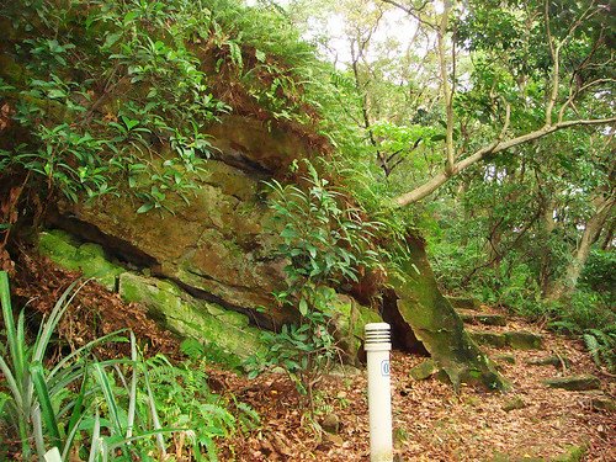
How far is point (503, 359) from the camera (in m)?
7.871
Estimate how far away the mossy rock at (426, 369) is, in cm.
611.7
